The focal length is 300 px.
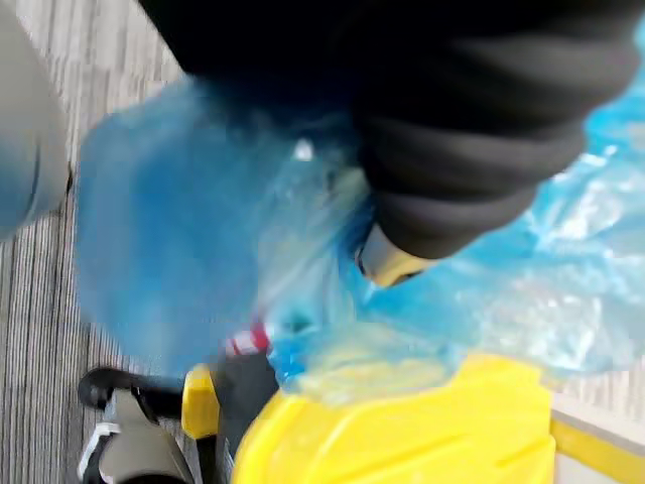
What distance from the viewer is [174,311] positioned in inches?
3.67

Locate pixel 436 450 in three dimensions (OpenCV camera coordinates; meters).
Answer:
(0.072, 0.137, 0.210)

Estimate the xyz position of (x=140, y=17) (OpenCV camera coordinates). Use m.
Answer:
(-0.349, -0.426, 0.551)

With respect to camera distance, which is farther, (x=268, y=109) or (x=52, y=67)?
(x=52, y=67)

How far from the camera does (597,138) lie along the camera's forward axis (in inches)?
4.05

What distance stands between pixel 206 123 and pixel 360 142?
0.042 meters

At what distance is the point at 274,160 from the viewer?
85mm

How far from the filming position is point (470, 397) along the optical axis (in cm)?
23.0

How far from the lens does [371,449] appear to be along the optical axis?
7.36 inches

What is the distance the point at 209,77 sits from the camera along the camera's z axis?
0.254ft

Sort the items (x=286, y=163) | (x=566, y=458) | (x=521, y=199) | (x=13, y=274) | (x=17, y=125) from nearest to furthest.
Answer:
1. (x=521, y=199)
2. (x=286, y=163)
3. (x=17, y=125)
4. (x=566, y=458)
5. (x=13, y=274)

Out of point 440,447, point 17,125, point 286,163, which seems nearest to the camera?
point 286,163

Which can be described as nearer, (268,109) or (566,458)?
(268,109)

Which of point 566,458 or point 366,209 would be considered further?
point 566,458

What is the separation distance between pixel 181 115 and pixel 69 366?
2.095ft

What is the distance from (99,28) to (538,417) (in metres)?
0.836

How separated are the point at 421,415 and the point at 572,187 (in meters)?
0.171

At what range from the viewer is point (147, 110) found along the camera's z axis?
8.4 cm

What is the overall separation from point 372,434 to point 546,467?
0.193 meters

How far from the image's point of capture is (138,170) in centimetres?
8.9

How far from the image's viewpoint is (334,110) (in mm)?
78

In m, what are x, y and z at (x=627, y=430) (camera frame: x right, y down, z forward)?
(0.260, 0.158, 0.264)

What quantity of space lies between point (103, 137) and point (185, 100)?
1.12 inches
